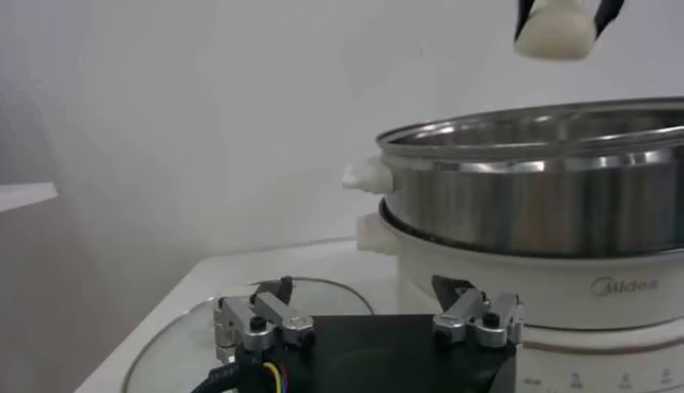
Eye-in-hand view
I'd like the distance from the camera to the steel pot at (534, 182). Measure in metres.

Roughly 0.209 metres

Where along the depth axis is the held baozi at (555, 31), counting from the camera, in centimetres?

Roughly 33.1 centimetres

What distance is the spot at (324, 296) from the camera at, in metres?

Roughly 0.499 metres

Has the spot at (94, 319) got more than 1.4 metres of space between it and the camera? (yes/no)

No

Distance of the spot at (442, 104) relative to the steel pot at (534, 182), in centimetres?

Roughly 44.5 centimetres

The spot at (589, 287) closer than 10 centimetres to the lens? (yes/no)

No

